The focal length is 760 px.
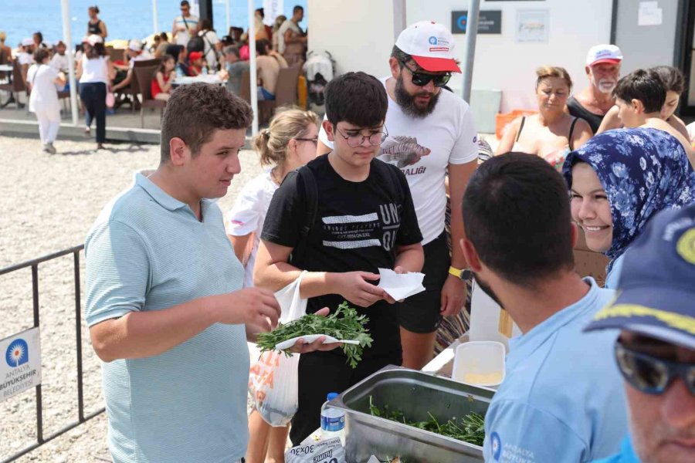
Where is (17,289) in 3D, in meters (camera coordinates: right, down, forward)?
(-2.99, 0.53, 6.89)

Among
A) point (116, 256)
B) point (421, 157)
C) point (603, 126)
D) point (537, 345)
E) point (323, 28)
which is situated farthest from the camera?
point (323, 28)

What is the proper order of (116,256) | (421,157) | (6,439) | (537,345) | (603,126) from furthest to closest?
1. (603,126)
2. (6,439)
3. (421,157)
4. (116,256)
5. (537,345)

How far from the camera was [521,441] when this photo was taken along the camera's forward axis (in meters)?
1.29

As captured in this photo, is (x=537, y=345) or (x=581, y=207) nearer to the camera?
(x=537, y=345)

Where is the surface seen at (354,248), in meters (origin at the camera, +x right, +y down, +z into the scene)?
(0.02, 0.07, 2.89)

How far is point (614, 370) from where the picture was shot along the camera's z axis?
132cm

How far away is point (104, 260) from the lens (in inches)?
79.9

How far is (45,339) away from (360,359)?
3.95m

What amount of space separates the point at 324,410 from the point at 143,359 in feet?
1.89

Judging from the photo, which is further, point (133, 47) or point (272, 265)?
point (133, 47)

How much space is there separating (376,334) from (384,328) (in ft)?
0.15

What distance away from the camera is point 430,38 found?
354 cm

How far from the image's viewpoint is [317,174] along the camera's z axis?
2871 millimetres

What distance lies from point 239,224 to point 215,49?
14.1 m

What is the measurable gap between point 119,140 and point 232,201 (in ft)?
18.6

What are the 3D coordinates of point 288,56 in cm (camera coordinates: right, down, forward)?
(-129, -382, 1658)

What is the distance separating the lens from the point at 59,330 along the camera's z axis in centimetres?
600

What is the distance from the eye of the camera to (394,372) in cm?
254

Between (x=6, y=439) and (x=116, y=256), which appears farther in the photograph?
(x=6, y=439)

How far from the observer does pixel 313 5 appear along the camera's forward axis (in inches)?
618

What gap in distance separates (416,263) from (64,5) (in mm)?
11868

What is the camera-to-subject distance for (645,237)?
2.78 ft
